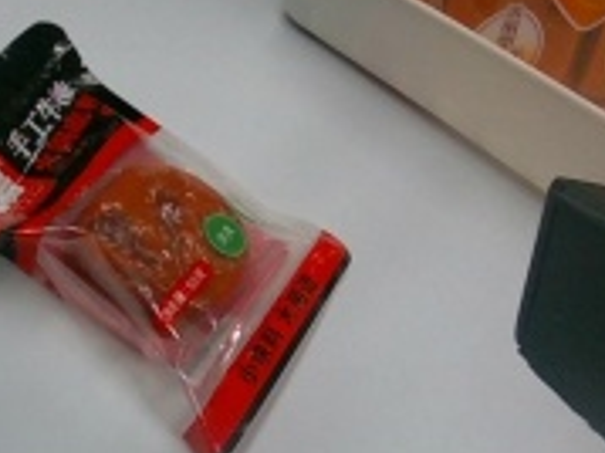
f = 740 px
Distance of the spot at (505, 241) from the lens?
The spot at (505, 241) appears at a camera distance of 32.3cm.

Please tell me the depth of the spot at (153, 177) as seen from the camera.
Relative to the camera, the spot at (153, 177) sits at a depth of 26.1cm.

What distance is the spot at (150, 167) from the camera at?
Relative to the camera, the spot at (150, 167) sits at a depth of 26.5cm.

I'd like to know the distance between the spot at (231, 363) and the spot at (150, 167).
The Euclidean distance from the spot at (231, 363) to the spot at (150, 167) measures 7.9cm.

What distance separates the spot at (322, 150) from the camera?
The spot at (322, 150) is at a depth of 33.2cm.

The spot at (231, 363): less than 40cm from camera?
yes

